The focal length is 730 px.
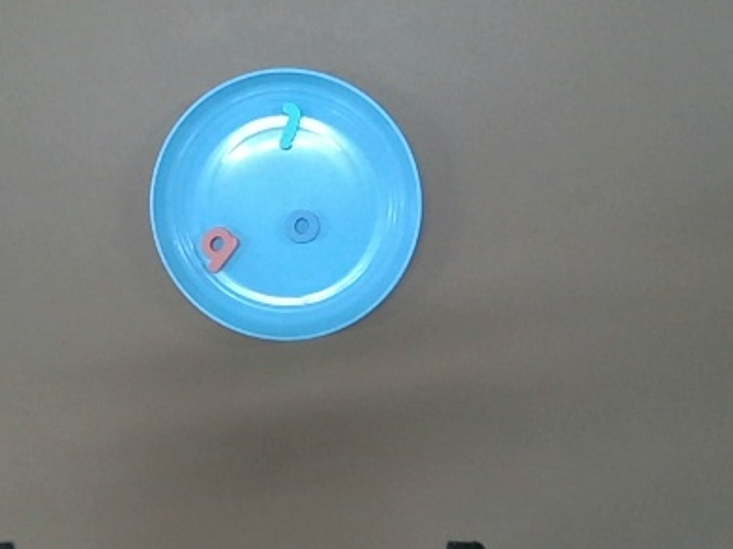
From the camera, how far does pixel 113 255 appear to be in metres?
0.54

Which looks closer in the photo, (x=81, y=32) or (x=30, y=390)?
(x=81, y=32)

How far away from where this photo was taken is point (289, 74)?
0.51 m

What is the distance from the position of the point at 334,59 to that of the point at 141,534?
0.41 meters

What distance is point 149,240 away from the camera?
1.788 ft

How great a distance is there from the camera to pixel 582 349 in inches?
23.02

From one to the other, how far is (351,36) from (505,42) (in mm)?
112

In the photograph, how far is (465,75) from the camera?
0.55 meters

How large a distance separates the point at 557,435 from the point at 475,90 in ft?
0.91

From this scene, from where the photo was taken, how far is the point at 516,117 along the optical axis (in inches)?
21.84

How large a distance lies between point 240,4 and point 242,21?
0.01m

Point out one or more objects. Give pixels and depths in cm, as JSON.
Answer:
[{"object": "blue plate", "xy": [344, 272], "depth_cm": 55.3}]

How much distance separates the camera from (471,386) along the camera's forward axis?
58.2 cm

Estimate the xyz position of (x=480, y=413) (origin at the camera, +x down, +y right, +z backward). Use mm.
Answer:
(110, 88, -586)

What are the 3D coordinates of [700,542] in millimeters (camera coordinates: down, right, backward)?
(217, 267, -616)

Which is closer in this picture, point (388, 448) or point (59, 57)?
point (59, 57)

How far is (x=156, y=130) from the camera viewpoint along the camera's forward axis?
0.53m
